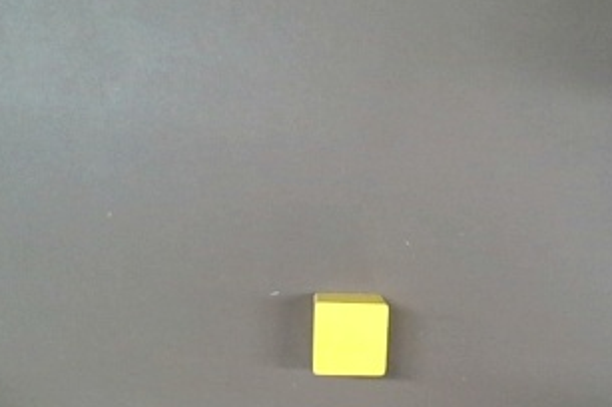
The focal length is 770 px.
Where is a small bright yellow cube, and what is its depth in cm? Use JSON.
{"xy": [349, 324], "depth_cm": 51.9}
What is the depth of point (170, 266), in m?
0.557
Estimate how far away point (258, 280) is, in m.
0.560
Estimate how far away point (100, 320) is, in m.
0.560
